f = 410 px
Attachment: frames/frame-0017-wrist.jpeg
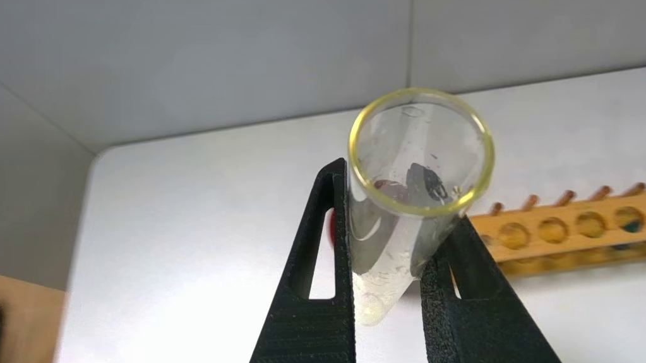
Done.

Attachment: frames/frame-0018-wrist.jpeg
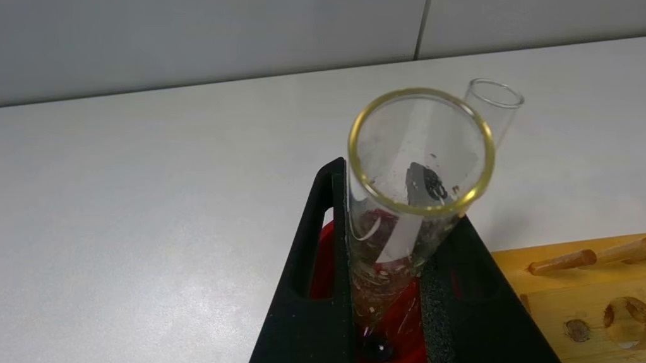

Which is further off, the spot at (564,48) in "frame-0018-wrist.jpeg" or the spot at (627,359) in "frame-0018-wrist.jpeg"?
The spot at (564,48) in "frame-0018-wrist.jpeg", I'd say.
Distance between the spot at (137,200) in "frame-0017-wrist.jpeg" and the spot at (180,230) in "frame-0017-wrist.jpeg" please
roughly 70 millimetres
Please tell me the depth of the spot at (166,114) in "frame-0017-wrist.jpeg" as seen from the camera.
It's about 485 millimetres away.
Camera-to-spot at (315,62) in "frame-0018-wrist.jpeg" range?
Estimated at 319 millimetres.
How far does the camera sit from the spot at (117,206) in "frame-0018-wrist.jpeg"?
Roughly 300 millimetres from the viewpoint.
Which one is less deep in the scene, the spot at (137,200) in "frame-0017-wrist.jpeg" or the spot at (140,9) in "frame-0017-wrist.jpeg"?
It looks like the spot at (140,9) in "frame-0017-wrist.jpeg" is nearer.
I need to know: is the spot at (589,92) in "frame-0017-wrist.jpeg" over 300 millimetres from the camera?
yep
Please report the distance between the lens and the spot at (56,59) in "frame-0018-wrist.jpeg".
Approximately 296 millimetres.
